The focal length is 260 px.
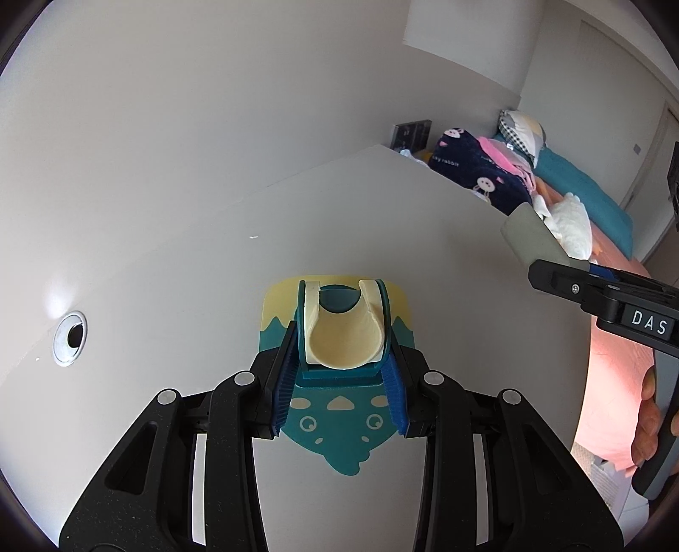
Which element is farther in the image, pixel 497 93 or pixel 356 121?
pixel 497 93

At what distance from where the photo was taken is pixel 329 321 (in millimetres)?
88

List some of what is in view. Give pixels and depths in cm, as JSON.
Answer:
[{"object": "white desk", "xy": [382, 221], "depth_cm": 31.4}, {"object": "teal-and-yellow holder", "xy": [340, 340], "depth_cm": 8.5}]

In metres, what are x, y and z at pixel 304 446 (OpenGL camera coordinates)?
(-0.016, -0.079, -0.097)

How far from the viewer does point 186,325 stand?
0.638ft

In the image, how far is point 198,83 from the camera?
0.567 feet

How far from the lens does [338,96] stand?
31.8cm

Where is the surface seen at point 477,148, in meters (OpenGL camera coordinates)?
(0.342, 0.305, -0.541)

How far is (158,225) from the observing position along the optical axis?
0.234 metres

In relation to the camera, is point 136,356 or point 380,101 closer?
point 136,356

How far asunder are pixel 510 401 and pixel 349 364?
5.5 cm

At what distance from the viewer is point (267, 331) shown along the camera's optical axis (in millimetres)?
124

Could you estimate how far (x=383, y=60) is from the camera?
0.320m

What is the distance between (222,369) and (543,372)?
1.021 feet

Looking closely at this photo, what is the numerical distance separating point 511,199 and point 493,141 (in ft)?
1.732

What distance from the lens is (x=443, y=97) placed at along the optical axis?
54.5 centimetres

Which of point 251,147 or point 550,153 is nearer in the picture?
point 251,147

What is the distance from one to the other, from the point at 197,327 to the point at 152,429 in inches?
6.28
